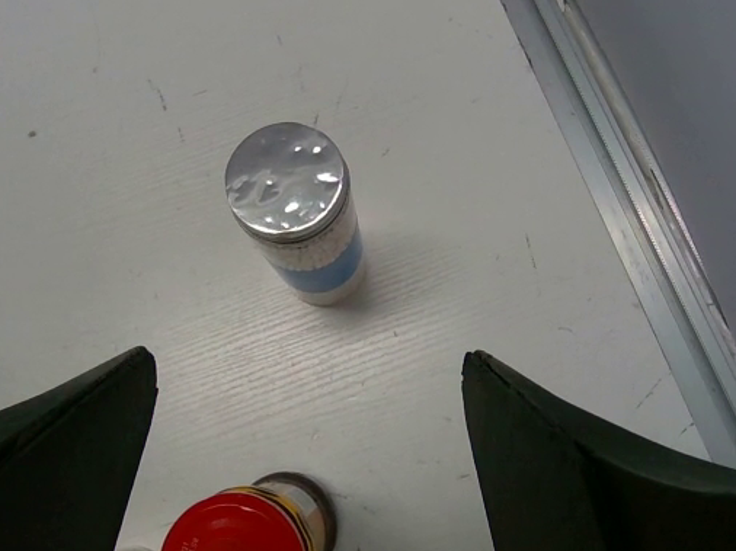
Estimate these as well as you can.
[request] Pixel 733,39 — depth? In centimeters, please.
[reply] 34.8 cm
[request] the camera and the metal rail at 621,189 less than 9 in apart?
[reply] no
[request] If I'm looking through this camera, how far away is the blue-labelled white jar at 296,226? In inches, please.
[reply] 10.2 in
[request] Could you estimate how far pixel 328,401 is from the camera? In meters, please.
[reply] 0.381 m
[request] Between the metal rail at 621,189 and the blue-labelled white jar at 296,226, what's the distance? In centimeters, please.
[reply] 27.6 cm
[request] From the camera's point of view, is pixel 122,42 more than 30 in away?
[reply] no
